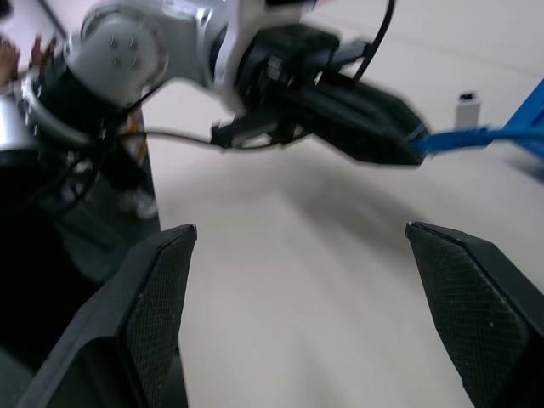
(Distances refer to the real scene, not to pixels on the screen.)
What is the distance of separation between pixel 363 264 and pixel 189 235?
0.158m

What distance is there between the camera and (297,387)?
0.181 m

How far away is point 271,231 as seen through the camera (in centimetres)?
27.0

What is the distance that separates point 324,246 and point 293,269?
2.9cm

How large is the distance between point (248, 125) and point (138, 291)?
13.4 centimetres

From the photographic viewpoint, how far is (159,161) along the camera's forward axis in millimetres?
391

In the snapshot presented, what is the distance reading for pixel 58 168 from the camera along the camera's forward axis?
26.5 centimetres

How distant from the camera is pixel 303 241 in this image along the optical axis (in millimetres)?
254

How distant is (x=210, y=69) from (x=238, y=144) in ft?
0.214

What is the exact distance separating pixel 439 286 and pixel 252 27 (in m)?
0.152

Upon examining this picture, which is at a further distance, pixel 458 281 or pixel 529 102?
pixel 529 102

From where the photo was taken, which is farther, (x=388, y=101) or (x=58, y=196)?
(x=58, y=196)

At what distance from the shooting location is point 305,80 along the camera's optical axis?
6.82 inches

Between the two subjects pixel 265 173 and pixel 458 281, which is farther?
pixel 265 173

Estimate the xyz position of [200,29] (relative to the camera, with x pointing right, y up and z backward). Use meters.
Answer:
(-0.043, 0.111, -0.207)

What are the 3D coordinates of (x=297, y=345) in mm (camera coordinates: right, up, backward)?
(17, -82, -198)

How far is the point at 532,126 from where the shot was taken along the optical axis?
0.219 metres

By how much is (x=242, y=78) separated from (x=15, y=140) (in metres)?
0.185

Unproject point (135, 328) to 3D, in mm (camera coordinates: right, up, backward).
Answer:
(-24, -22, -60)

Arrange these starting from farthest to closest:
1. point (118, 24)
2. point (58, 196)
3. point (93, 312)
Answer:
point (58, 196), point (118, 24), point (93, 312)

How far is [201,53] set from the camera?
216 mm

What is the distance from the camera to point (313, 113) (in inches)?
6.45

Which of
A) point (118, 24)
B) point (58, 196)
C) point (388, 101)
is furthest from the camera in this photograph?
point (58, 196)
